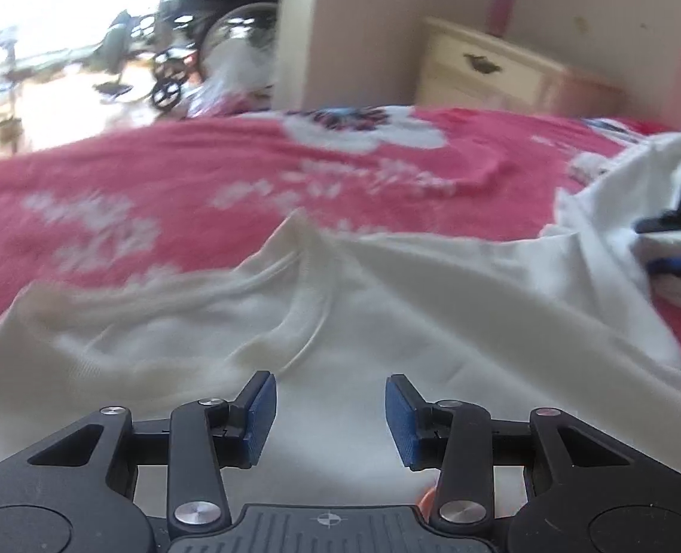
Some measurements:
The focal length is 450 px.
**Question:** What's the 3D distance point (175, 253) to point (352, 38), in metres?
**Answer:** That's roughly 1.343 metres.

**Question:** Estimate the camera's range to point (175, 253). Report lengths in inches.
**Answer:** 10.6 inches, roughly.

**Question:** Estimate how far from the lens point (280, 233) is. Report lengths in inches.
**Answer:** Looks like 11.3 inches.

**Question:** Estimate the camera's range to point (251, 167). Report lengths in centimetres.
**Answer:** Close to 36.8 centimetres.

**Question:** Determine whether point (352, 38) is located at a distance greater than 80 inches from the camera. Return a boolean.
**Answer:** false

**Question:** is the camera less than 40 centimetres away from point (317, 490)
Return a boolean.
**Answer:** true

